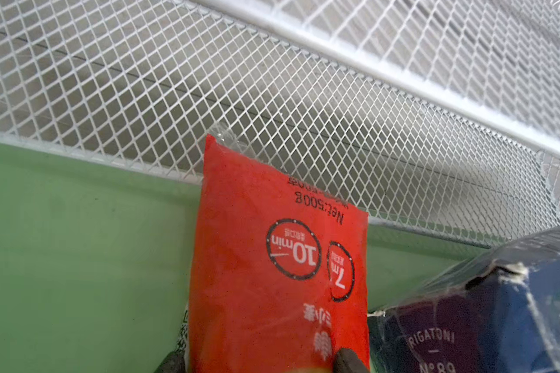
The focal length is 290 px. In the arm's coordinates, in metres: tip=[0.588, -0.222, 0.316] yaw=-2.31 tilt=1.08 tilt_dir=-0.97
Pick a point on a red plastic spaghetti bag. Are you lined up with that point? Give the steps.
Red plastic spaghetti bag: pixel (276, 301)
Spot straight below the gripper: (258, 371)
Gap right in the image ≈ -0.002 m
Gap up in the image ≈ 0.016 m
Image right, in the arm's axes = (cos(yaw), sin(yaw)) = (cos(-2.31), sin(-2.31)) = (-0.674, -0.739)
Image up, in the arm's axes = (-sin(yaw), cos(yaw)) = (0.739, -0.674)
Move = gap right · image right + gap up · image up = -0.002 · (-0.674, -0.739) + 0.016 · (0.739, -0.674) = (0.013, -0.009) m
Target = tip + move = (0.588, -0.222) + (0.013, -0.009) = (0.601, -0.231) m
Length of the move = √(0.013² + (-0.009)²) = 0.016 m
Lined up (within 0.02 m)? 0.016 < 0.02, so yes
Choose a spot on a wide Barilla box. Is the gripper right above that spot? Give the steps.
Wide Barilla box: pixel (526, 358)
Spot straight below the gripper: (258, 371)
Gap right in the image ≈ 0.060 m
Gap up in the image ≈ 0.001 m
Image right, in the arm's axes = (cos(yaw), sin(yaw)) = (cos(-2.31), sin(-2.31)) = (-0.674, -0.739)
Image up, in the arm's axes = (-sin(yaw), cos(yaw)) = (0.739, -0.674)
Move = gap right · image right + gap up · image up = 0.060 · (-0.674, -0.739) + 0.001 · (0.739, -0.674) = (-0.040, -0.045) m
Target = tip + move = (0.588, -0.222) + (-0.040, -0.045) = (0.548, -0.267) m
Length of the move = √((-0.040)² + (-0.045)²) = 0.060 m
Lined up (within 0.02 m)? 0.060 ≥ 0.02, so no
